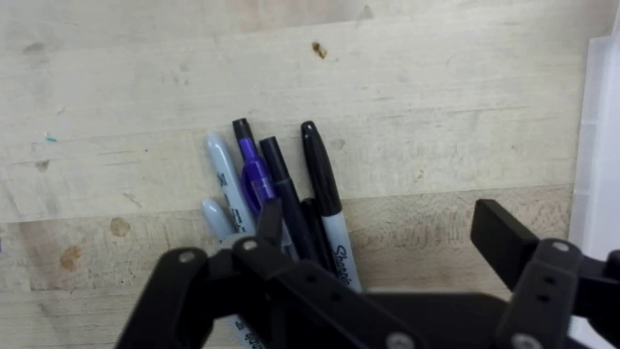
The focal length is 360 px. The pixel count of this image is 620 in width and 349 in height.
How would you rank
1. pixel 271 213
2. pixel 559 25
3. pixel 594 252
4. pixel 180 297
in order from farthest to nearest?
pixel 594 252 → pixel 559 25 → pixel 271 213 → pixel 180 297

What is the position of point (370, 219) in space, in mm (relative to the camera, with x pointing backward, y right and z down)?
(-201, 33, 25)

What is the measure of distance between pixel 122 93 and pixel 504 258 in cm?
19.8

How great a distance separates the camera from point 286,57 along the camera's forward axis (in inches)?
7.16

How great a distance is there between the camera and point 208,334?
0.368 feet

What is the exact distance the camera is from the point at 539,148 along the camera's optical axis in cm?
18.6

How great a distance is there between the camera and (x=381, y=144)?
0.19m

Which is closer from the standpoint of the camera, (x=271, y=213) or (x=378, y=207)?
(x=271, y=213)

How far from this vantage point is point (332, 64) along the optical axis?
18.2cm

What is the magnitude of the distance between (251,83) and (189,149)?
50 millimetres

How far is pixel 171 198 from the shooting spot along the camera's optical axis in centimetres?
20.4

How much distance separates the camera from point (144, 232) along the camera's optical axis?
211 millimetres

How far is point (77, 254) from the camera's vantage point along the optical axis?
0.713ft

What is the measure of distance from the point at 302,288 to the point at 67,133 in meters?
0.18

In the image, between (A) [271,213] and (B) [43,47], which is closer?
(A) [271,213]

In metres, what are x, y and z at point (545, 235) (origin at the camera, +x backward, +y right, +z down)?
(-0.197, 0.129, 0.033)

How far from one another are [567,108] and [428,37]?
0.08 metres

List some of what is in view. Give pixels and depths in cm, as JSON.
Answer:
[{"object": "black-capped Sharpie", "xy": [341, 242], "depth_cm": 19.1}]
